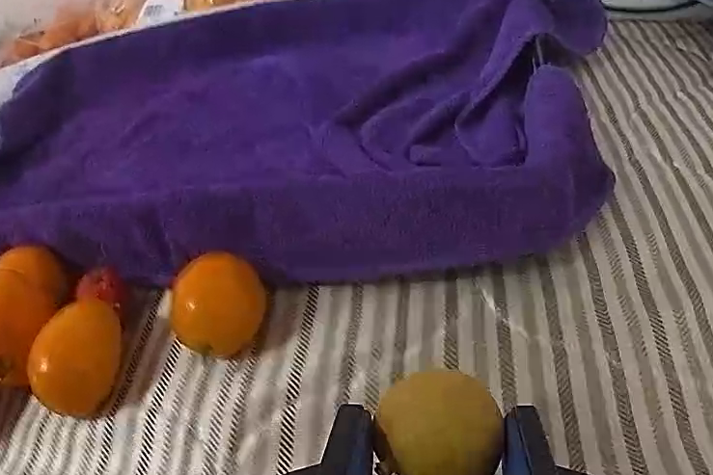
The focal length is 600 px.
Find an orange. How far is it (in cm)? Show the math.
Pixel: (219, 292)
Opposite edges: (207, 352), (230, 253)
Apparent span = √((230 − 207)² + (352 − 253)²) = 102 px
True span ≈ 3.2 cm
Depth = focal length × true span / apparent span = 600 × 3.2 / 102 = 18.8 cm
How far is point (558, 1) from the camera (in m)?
0.308
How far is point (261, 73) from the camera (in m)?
0.327
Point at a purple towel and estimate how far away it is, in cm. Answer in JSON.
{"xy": [342, 136], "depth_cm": 25.8}
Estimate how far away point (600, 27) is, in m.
0.299
